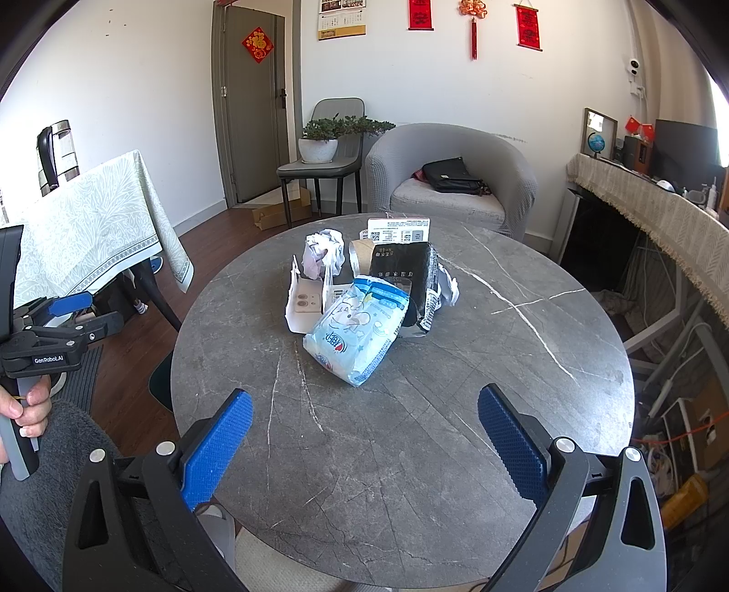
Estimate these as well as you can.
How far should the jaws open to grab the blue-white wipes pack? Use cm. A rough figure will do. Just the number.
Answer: 8
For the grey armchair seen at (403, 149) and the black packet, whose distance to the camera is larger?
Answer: grey armchair
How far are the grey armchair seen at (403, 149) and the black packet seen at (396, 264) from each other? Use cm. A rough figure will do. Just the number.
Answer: 122
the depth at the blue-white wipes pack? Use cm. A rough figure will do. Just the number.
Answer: 19
